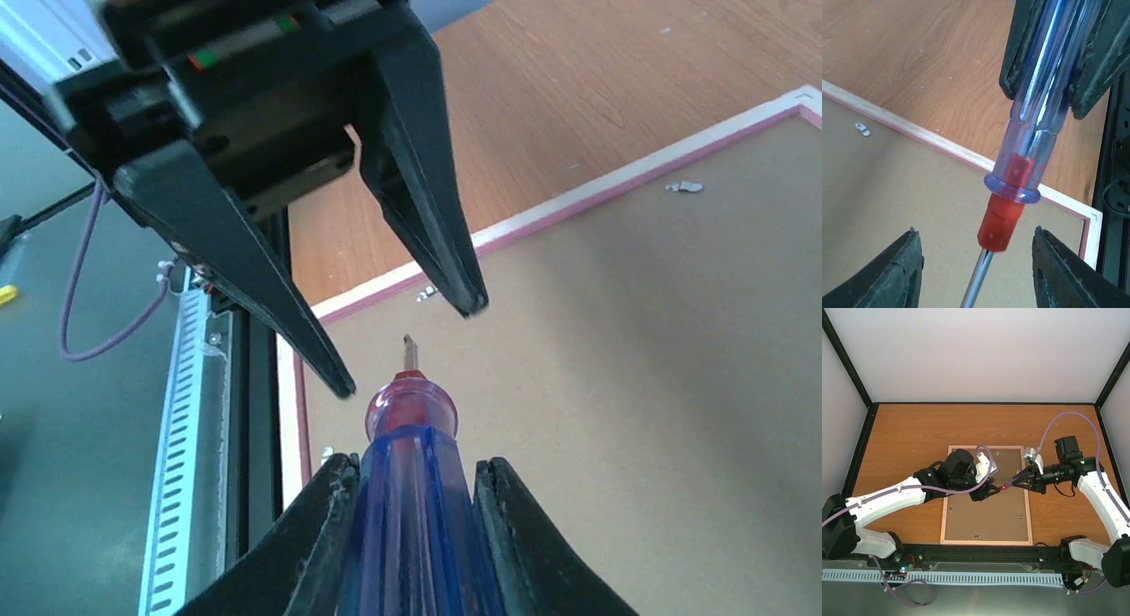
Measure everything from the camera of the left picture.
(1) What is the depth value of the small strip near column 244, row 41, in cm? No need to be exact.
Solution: Approximately 13 cm.
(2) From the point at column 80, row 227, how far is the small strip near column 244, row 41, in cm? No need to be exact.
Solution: Roughly 75 cm.
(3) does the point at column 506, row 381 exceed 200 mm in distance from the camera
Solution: Yep
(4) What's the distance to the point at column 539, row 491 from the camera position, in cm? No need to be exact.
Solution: The camera is 29 cm from the point at column 539, row 491.
